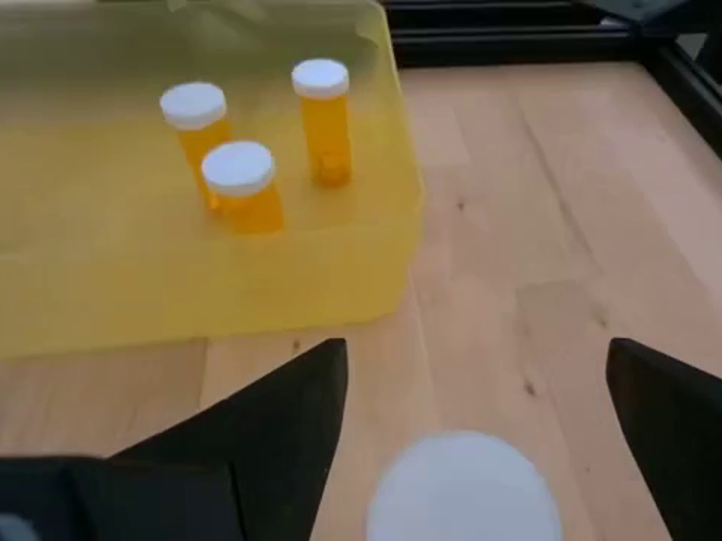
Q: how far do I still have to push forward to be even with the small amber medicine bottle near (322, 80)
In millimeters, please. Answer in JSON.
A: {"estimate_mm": 148}
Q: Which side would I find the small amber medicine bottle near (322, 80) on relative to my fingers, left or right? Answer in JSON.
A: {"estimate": "left"}
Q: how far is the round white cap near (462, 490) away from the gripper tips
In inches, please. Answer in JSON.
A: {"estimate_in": 1.3}
